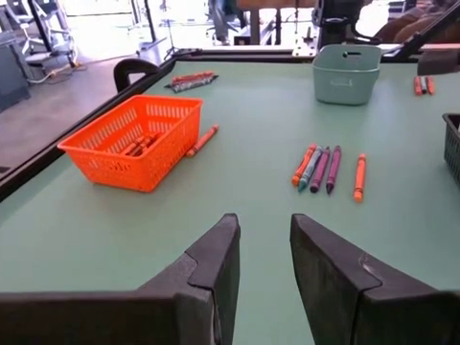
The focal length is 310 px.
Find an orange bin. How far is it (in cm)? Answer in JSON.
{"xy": [163, 115], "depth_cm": 43.8}
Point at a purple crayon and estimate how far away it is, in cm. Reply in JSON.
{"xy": [319, 175], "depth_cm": 33.9}
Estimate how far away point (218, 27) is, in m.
2.985
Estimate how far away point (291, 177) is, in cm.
34.9
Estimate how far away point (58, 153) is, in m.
0.422
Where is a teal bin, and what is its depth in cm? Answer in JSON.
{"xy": [346, 62], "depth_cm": 57.6}
